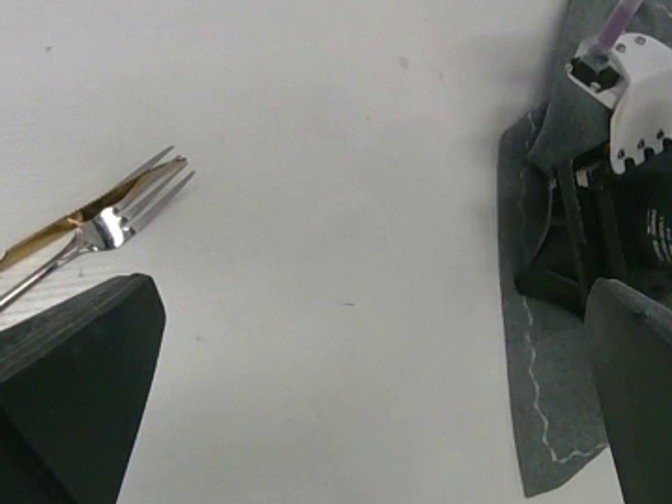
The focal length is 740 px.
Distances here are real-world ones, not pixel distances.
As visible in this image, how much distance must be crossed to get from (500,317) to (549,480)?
11.0 cm

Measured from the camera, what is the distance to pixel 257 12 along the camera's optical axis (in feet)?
1.490

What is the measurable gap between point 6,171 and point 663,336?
35.8cm

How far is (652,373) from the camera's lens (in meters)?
0.110

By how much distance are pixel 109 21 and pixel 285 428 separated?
0.820 ft

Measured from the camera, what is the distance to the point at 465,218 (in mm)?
486

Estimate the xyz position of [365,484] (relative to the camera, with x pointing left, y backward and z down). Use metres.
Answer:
(-0.017, -0.431, 0.133)

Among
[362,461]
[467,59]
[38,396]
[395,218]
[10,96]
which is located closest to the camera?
[38,396]

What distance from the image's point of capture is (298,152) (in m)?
0.449

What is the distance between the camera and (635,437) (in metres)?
0.119

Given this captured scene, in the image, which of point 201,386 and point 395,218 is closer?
point 201,386

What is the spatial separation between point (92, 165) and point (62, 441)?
0.312m

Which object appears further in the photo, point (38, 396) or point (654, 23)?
point (654, 23)

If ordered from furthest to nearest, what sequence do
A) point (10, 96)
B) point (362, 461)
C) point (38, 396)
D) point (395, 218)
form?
point (395, 218)
point (362, 461)
point (10, 96)
point (38, 396)

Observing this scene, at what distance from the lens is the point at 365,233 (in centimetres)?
45.7

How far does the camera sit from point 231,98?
0.438 meters

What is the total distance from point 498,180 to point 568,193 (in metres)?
0.086

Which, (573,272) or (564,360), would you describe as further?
(564,360)

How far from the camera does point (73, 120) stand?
402mm

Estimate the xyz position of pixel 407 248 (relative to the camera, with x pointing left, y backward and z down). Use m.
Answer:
(-0.044, -0.466, -0.003)

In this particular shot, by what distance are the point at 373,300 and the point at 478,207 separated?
103 mm

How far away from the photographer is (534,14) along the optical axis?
0.540 meters

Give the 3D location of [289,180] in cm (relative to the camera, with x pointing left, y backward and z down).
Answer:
(2.9, -44.3, -4.3)
